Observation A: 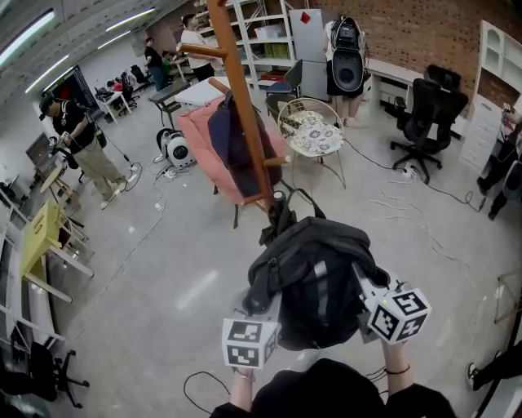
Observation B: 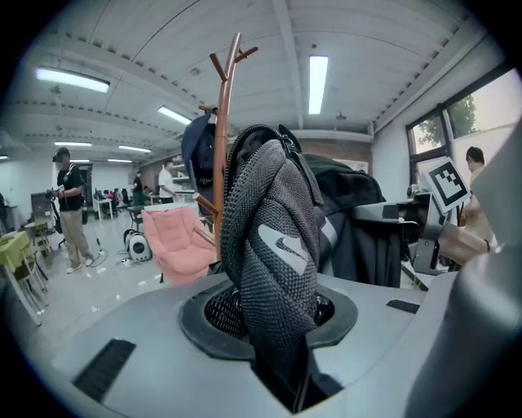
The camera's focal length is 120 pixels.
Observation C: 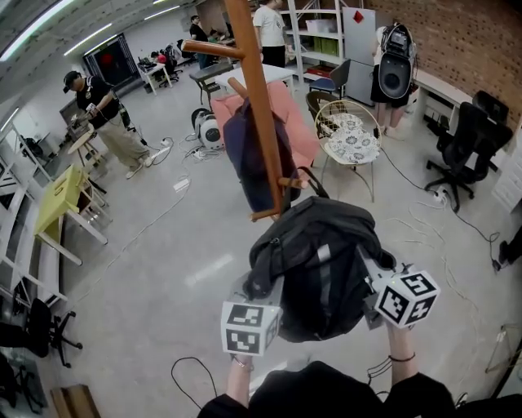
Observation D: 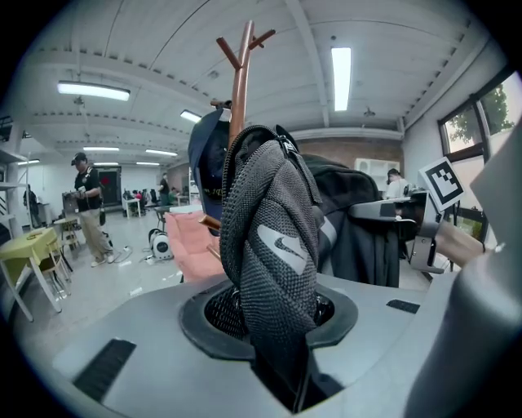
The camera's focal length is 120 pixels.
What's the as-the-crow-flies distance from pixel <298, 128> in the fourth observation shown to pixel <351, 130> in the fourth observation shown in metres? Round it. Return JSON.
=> {"result_m": 1.4}
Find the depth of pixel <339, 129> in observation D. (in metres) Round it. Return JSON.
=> {"result_m": 2.2}
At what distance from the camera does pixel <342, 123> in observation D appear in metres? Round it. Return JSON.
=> {"result_m": 2.3}
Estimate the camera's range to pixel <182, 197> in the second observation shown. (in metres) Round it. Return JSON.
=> {"result_m": 3.7}
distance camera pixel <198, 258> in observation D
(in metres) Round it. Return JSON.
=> {"result_m": 1.1}
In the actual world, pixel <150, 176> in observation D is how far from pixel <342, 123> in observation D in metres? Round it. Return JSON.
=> {"result_m": 7.2}
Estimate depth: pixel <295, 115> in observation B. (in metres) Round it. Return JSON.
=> {"result_m": 2.4}
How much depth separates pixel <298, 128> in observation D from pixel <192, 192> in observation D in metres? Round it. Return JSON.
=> {"result_m": 1.5}
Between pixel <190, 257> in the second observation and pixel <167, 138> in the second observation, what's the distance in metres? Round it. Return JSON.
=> {"result_m": 4.3}
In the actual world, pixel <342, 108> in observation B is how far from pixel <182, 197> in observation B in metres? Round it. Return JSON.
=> {"result_m": 5.0}
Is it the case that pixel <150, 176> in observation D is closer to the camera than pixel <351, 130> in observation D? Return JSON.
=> {"result": false}
